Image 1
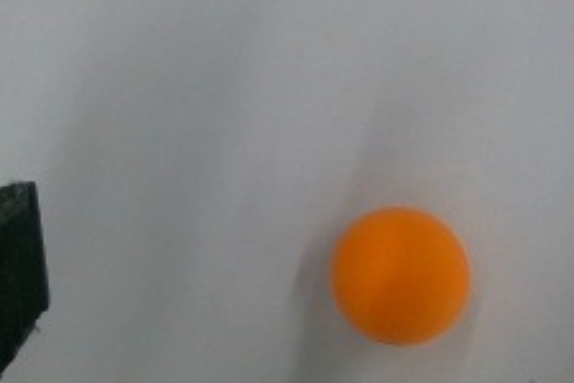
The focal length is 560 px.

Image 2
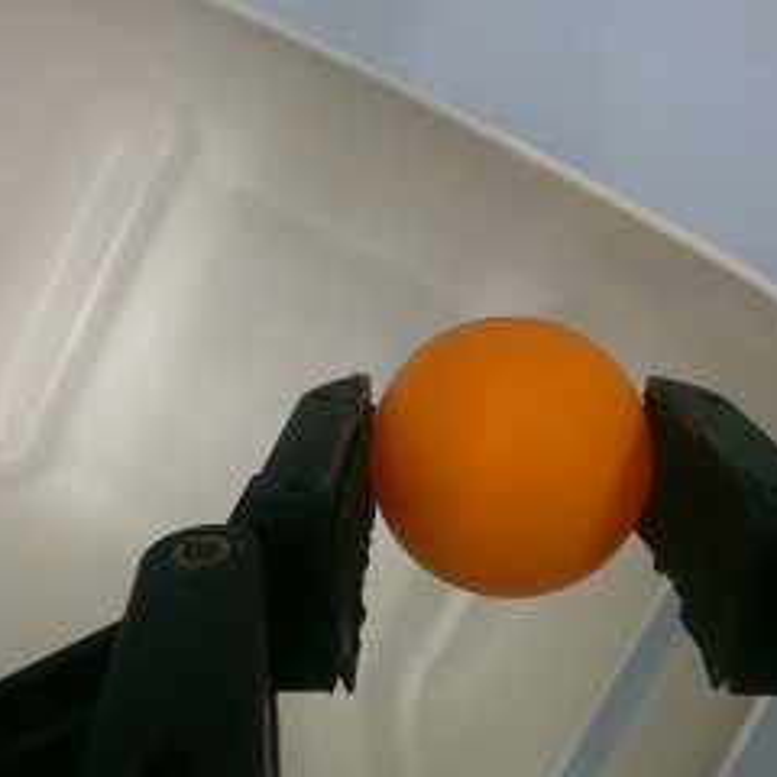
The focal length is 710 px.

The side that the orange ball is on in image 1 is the right.
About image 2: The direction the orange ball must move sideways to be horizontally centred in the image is left.
